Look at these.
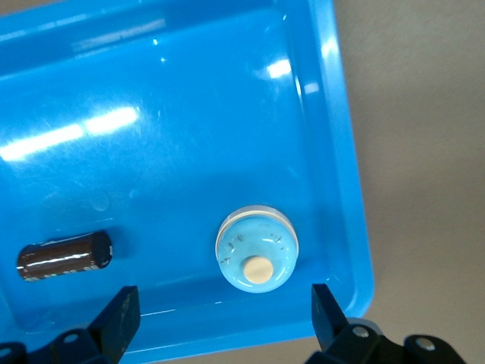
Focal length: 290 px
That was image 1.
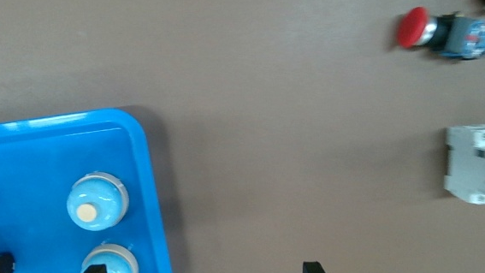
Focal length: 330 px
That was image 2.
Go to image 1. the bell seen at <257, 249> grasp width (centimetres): 6.1
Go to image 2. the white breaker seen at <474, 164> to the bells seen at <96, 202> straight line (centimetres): 38.3
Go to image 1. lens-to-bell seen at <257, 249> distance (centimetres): 20.0
